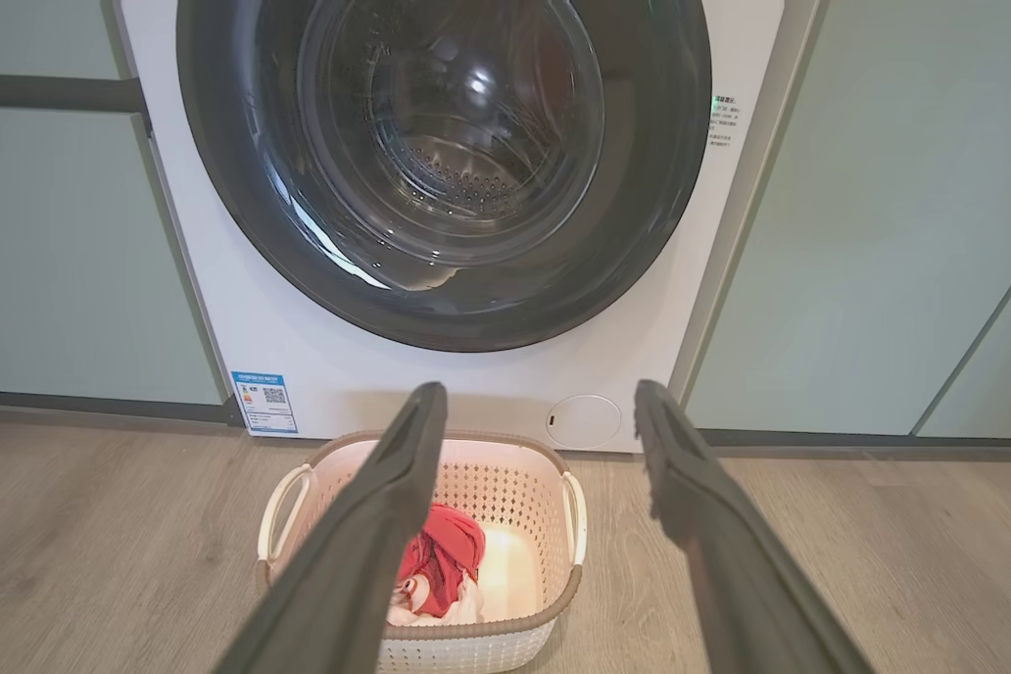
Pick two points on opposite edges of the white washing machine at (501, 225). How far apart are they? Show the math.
Actual size ≈ 59.5 cm
Edges: (178, 225), (716, 225)
Size in pixels = 716 - 178 = 538 px
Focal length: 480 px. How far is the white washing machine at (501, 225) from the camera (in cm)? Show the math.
Distance from the camera = focal length · actual size / size in pixels = 480 · 59.5 / 538 = 53.1 cm
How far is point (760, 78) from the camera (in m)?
0.46
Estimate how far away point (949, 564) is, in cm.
68.3
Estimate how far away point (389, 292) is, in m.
0.54
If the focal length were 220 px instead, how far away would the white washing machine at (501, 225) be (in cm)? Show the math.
Distance from the camera = focal length · actual size / size in pixels = 220 · 59.5 / 538 = 24.3 cm
